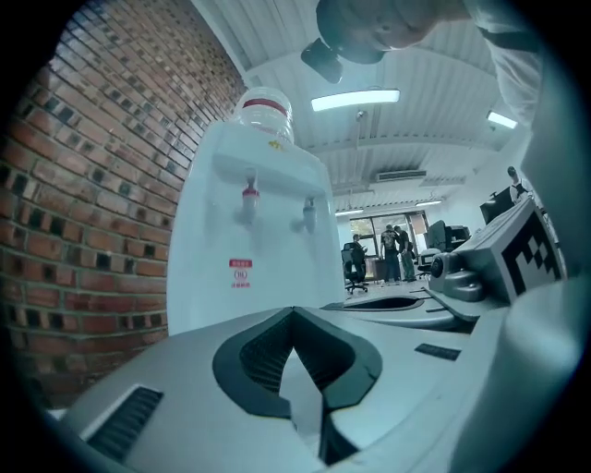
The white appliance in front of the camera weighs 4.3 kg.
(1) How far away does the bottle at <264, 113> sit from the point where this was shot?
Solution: approx. 329 mm
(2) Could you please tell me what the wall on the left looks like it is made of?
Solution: It looks like it is made of reddish bricks.
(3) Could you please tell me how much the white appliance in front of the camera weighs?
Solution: It weighs 4.3 kg.
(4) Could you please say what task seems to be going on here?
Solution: The gripper is facing a water dispenser, perhaps to use one of its taps, though the exact task isn't clear.
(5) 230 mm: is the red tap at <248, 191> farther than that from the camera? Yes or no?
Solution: no
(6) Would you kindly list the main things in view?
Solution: Water dispenser, brick wall, people, ceiling lights, office chair
